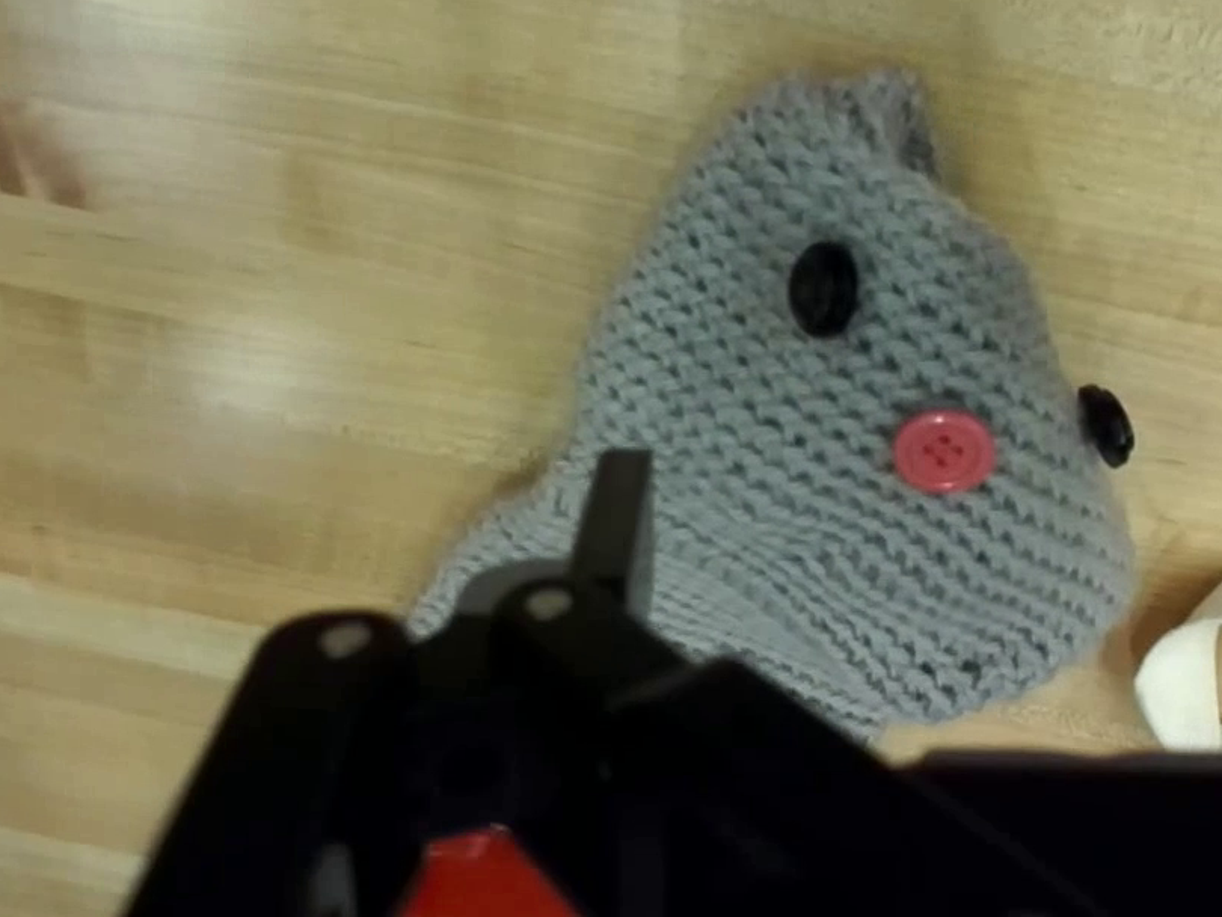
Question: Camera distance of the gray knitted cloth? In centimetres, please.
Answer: 24.1

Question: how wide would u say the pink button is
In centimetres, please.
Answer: 1.9

